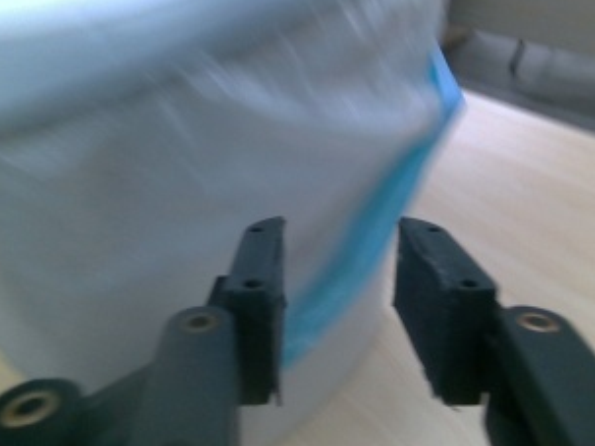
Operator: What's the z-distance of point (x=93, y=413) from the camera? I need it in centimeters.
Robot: Roughly 6.3 centimeters.
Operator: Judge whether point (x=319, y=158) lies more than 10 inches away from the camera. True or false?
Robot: False.
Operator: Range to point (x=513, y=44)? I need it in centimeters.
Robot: Roughly 213.9 centimeters.
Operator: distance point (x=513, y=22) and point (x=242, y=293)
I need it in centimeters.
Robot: Roughly 187.0 centimeters.
